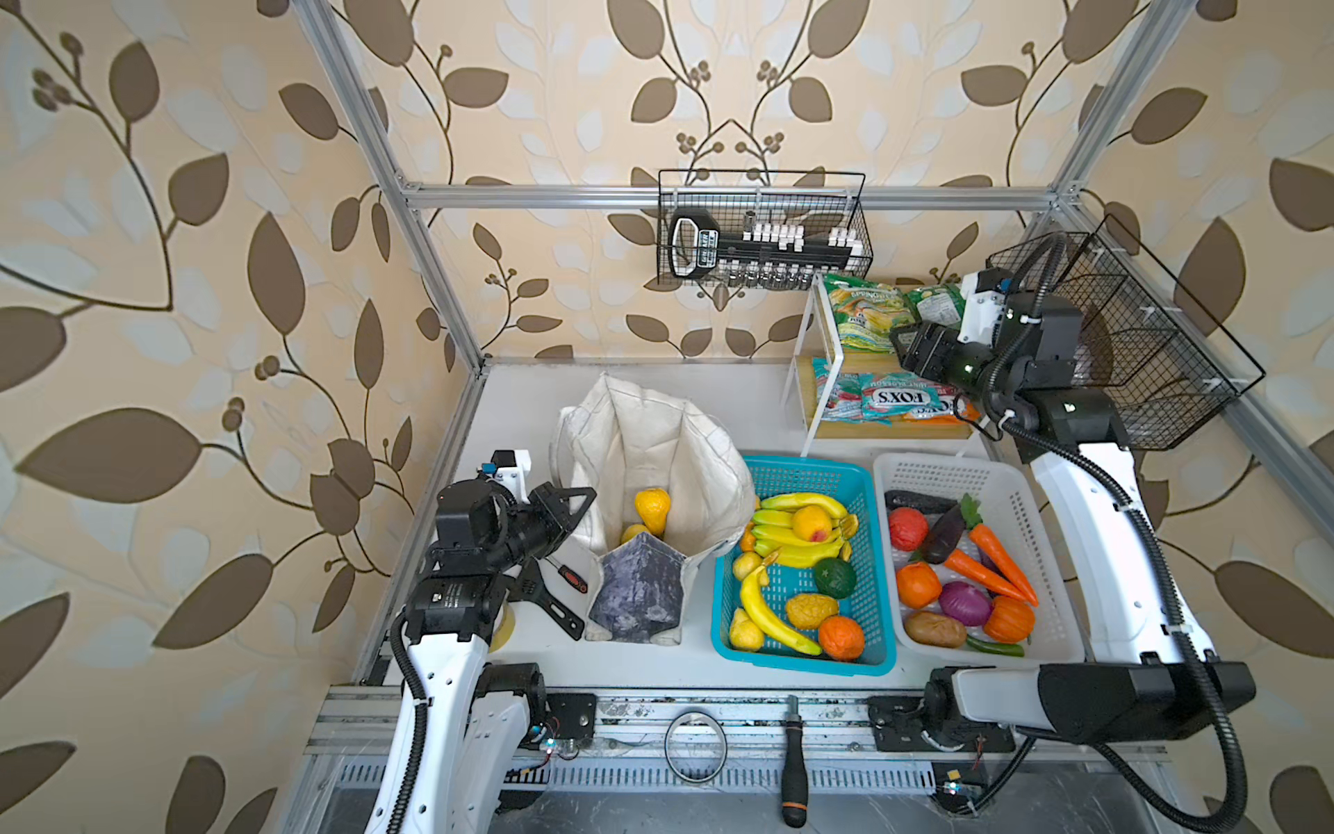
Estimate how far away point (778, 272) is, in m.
0.889
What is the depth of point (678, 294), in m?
1.121
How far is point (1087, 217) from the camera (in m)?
0.875
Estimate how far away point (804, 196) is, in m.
0.913
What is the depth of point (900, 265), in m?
1.063
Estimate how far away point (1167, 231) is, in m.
0.740
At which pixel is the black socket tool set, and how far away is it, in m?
(766, 256), 0.848 m
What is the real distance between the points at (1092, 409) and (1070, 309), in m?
0.098
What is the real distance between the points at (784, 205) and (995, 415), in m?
0.577
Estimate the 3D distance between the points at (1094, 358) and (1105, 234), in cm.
21.1
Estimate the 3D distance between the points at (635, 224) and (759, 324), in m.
0.370
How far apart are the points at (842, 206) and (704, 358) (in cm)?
47.7
